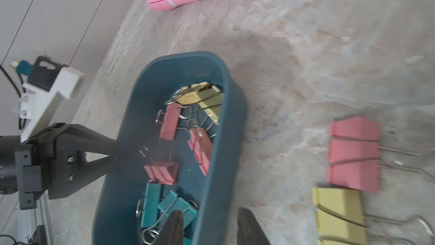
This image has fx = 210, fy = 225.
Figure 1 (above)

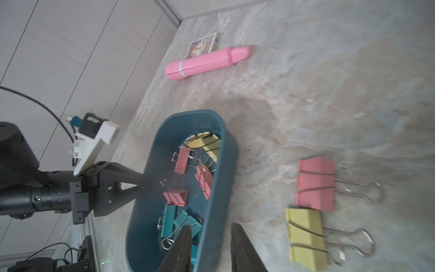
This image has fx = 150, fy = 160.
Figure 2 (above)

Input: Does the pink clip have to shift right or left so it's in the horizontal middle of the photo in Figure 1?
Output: left
